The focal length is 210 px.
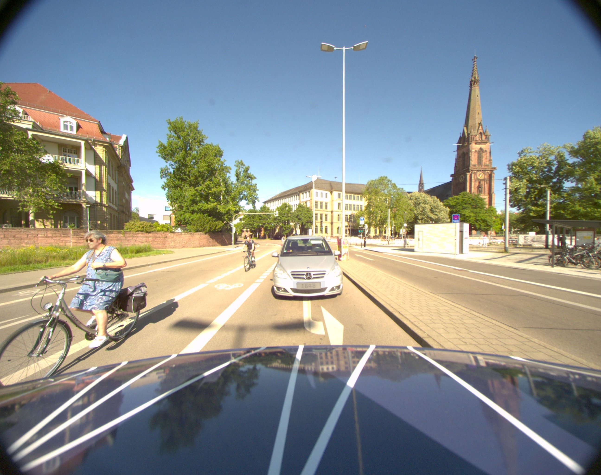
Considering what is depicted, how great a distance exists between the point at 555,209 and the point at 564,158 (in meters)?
12.0

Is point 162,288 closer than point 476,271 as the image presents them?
Yes

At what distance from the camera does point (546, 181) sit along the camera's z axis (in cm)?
4400

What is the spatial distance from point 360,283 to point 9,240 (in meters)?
29.5

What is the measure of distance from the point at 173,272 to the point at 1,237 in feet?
66.7

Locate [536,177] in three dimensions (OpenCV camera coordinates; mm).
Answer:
(50876, -13494, 45657)

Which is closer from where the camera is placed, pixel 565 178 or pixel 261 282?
pixel 261 282

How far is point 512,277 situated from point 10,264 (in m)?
22.8

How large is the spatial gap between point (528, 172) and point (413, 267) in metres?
54.4

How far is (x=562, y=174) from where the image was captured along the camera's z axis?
3838 centimetres

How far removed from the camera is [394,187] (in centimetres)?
6465

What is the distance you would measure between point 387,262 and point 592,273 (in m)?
8.90

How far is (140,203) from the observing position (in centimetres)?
7475

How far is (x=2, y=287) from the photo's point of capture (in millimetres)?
7204

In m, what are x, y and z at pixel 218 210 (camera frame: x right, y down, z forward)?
(-12.58, -4.49, 31.94)

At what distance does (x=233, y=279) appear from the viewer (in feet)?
28.1

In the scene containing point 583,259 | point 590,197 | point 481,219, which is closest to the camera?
point 583,259

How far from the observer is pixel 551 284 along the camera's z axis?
751 centimetres

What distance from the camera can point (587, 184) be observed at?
34.1 m

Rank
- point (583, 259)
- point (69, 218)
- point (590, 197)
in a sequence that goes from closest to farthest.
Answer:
point (583, 259) < point (69, 218) < point (590, 197)

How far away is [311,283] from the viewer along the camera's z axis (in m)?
4.70

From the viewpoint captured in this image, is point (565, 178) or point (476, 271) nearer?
point (476, 271)

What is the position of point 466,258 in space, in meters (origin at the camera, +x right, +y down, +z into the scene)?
(12.13, 1.39, 15.56)
